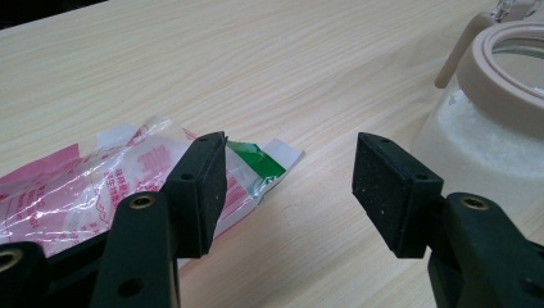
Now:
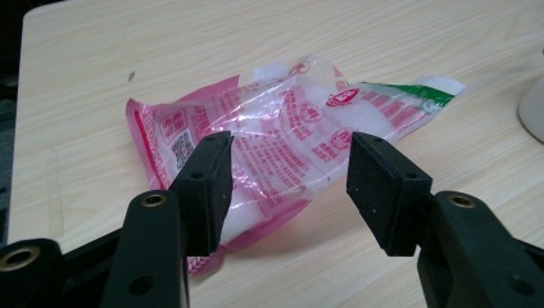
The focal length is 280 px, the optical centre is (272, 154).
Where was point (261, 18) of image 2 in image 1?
[147, 59]
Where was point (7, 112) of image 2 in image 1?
out of view
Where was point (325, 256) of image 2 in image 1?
out of view
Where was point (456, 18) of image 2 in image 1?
[359, 44]
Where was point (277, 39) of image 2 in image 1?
[159, 83]
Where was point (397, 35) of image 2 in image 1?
[293, 69]
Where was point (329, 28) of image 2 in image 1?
[219, 66]
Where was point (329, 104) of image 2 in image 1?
hidden
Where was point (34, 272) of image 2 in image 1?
on the gripper
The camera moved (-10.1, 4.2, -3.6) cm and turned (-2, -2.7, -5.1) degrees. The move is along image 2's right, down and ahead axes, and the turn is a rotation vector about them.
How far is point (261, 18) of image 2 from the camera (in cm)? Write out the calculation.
In image 1: (147, 59)
Lens distortion: small
Without the rotation = (147, 59) rotated by (2, 2.7, 5.1) degrees = (170, 40)
Shift in x = 170 − 261 = -91 px
Pixels from centre = 170 − 272 = -102 px
Depth = (focal length × move right − pixels from centre × move ahead) ÷ shift = (280 × (-10.1) − (-102) × (-3.6)) ÷ (-91) = (-2828 − 367.2) ÷ (-91) = -3195.2 ÷ (-91) = 35.1 cm
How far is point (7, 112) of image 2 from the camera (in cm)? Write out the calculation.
In image 1: out of view, so can't triangulate
Depth ≈ 113.3 cm
